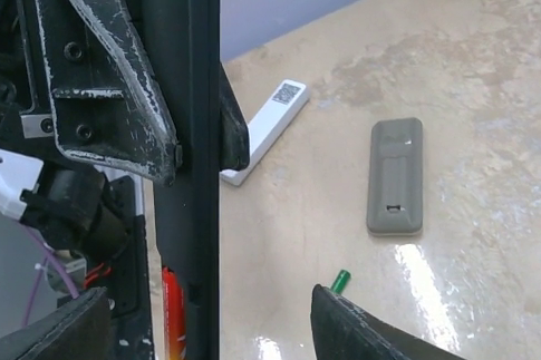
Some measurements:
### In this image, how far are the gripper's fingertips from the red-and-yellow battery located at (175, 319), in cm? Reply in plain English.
The gap between the jaw tips and the red-and-yellow battery located at (175, 319) is about 2.2 cm.

